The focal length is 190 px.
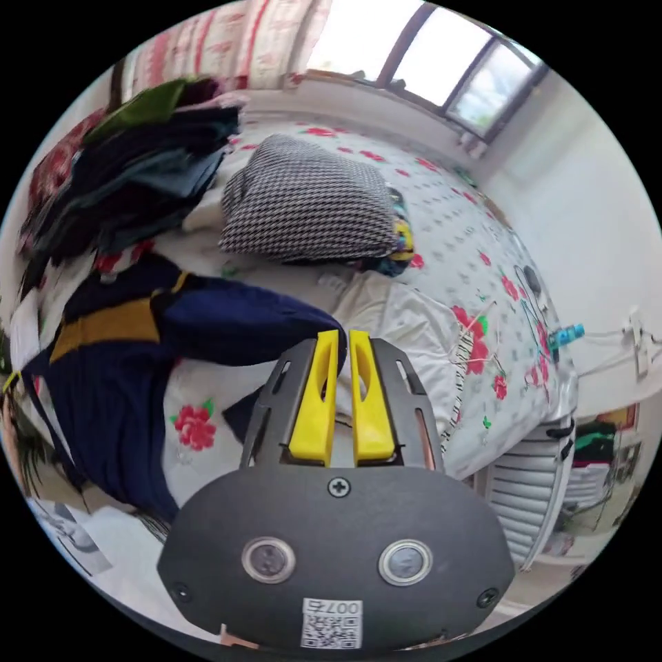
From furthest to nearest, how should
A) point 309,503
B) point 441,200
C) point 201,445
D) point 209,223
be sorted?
point 441,200 → point 209,223 → point 201,445 → point 309,503

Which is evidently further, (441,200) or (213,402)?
(441,200)

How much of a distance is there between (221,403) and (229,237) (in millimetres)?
307

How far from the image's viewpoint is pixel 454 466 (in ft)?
1.203

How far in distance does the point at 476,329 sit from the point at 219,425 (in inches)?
28.27

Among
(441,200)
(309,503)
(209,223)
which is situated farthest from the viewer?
(441,200)

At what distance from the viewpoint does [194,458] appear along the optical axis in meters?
0.260

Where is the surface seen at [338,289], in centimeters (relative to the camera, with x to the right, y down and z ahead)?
(1.4, -11.0, 43.4)

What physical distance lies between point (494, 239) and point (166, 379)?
1.507 m

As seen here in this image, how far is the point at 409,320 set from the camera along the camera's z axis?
1.305ft

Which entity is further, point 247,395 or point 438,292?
point 438,292

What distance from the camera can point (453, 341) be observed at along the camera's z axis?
17.31 inches

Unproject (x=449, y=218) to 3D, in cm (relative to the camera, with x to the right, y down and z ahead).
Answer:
(55.6, -56.0, 70.8)

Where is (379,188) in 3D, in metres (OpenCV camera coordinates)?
(0.098, -0.307, 0.321)

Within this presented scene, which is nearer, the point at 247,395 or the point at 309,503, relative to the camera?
the point at 309,503

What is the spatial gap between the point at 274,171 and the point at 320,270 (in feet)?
0.797

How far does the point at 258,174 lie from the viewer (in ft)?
0.931

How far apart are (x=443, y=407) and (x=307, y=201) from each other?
1.565ft

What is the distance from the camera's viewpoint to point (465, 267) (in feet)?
1.975

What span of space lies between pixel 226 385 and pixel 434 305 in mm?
494

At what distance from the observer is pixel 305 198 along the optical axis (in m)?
0.291

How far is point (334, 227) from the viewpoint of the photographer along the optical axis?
1.033ft

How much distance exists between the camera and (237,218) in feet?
0.953
